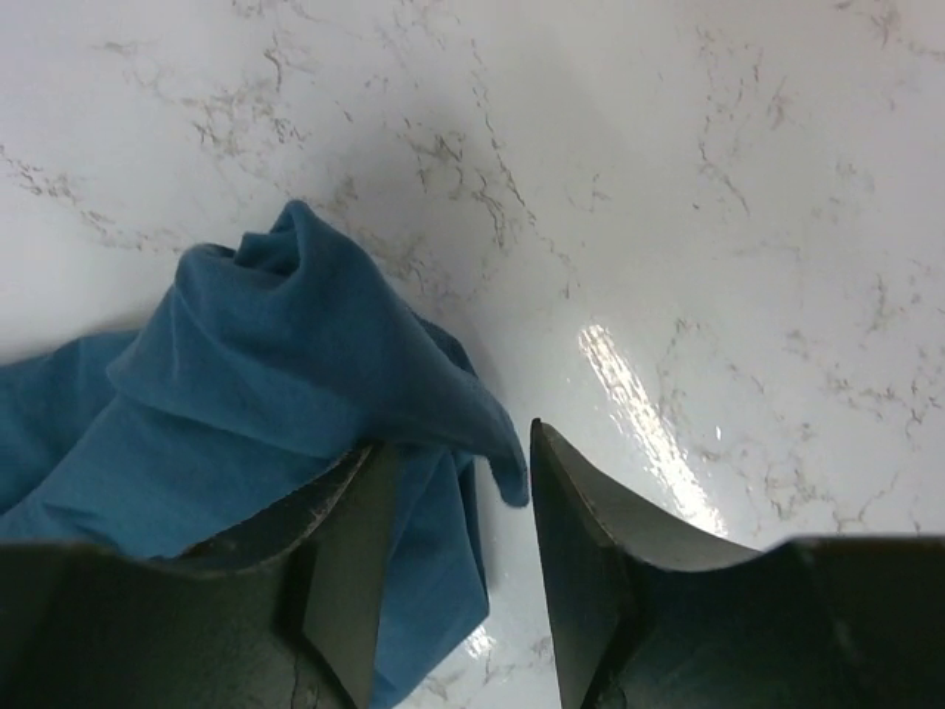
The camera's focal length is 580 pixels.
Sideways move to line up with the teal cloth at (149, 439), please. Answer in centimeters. 8.5 cm left, more or less.
